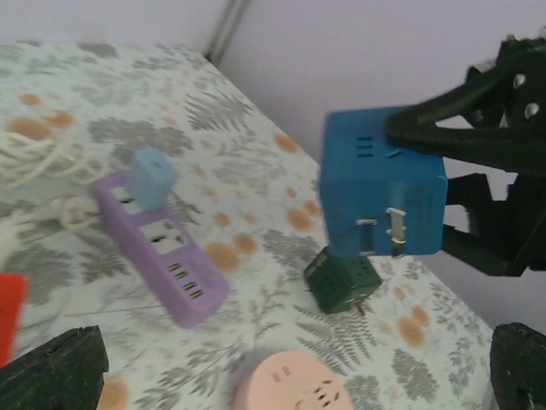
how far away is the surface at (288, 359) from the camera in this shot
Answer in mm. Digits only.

354

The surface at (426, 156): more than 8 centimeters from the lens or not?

yes

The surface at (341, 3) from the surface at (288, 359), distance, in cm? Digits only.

54

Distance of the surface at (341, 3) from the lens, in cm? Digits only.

64

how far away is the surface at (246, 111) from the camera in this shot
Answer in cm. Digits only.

69

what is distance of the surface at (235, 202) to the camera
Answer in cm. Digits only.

51

